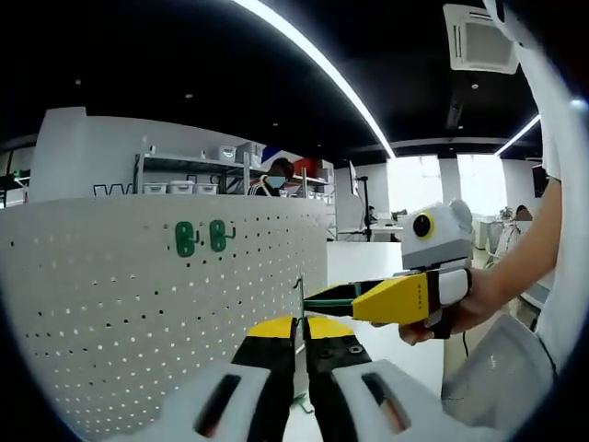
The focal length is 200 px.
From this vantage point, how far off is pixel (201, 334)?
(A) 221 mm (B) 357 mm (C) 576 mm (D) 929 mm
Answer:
(A) 221 mm
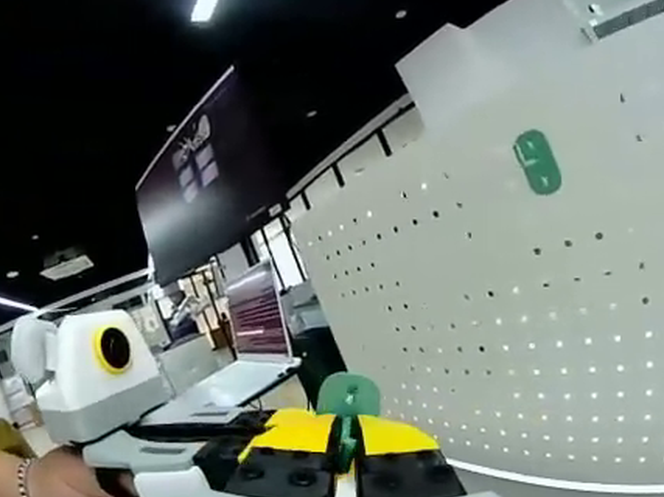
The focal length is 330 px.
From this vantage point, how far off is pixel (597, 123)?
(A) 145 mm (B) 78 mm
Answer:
(A) 145 mm
